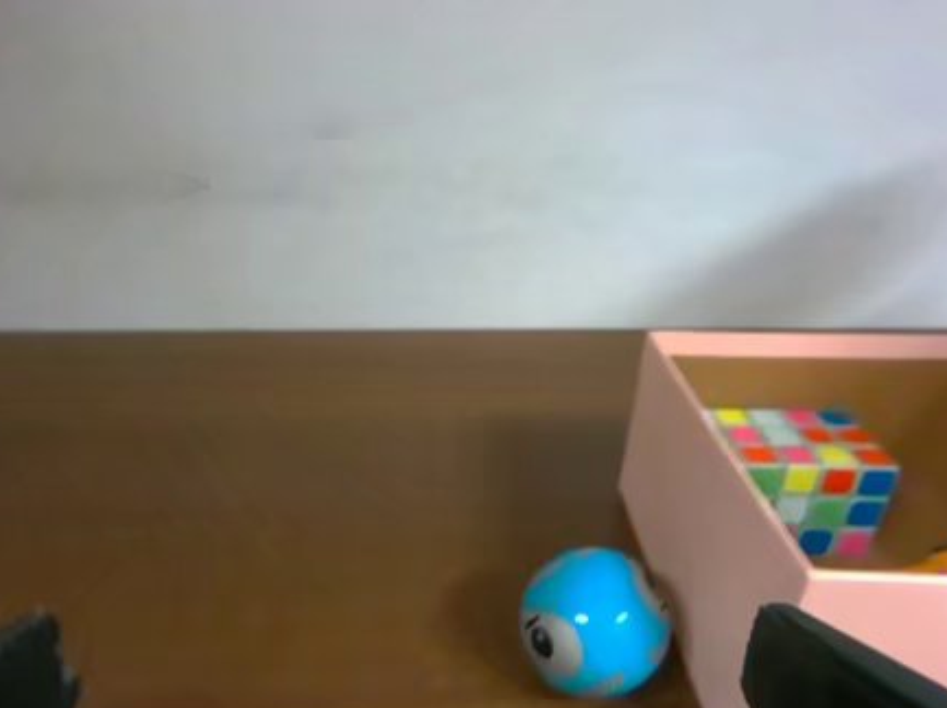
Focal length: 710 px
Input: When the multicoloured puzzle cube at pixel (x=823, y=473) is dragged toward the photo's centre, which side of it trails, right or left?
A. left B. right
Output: B
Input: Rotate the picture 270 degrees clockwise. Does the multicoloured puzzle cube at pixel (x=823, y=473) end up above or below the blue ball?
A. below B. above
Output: B
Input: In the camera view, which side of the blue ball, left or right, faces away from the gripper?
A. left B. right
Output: B
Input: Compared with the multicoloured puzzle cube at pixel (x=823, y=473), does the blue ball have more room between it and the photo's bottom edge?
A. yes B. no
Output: B
